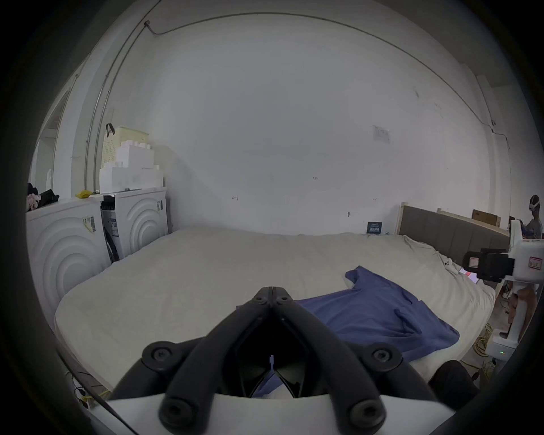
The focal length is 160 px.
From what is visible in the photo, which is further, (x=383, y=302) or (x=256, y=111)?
(x=256, y=111)

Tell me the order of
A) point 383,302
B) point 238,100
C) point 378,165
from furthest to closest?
1. point 378,165
2. point 238,100
3. point 383,302

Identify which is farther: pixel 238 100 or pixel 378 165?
pixel 378 165

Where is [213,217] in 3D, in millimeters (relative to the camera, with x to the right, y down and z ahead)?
(-504, -6, 1324)

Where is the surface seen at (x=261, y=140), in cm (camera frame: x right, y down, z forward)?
(-8.8, -63.4, 120.7)

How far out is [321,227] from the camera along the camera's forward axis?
1.346 m

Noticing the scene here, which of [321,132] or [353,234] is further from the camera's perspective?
[353,234]

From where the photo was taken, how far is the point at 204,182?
1.268 m

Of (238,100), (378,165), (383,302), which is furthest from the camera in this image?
(378,165)

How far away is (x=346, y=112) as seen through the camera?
3.772 ft

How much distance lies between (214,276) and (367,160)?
4.853 ft

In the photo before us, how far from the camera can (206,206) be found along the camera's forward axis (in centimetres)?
130.6

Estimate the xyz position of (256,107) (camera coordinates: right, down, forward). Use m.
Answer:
(-0.134, -0.932, 1.149)

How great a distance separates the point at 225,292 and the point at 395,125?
1.992 meters

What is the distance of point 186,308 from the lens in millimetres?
403

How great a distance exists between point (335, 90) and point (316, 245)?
1.399m

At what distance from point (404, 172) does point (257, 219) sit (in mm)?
1566

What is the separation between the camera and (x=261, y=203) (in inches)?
51.38

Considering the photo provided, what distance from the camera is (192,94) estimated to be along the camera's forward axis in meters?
1.097

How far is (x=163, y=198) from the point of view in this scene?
1125 mm

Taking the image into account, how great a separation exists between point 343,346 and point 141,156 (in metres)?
1.343

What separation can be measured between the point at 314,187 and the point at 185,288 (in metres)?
1.149

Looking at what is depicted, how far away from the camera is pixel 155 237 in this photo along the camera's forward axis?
102.4 centimetres
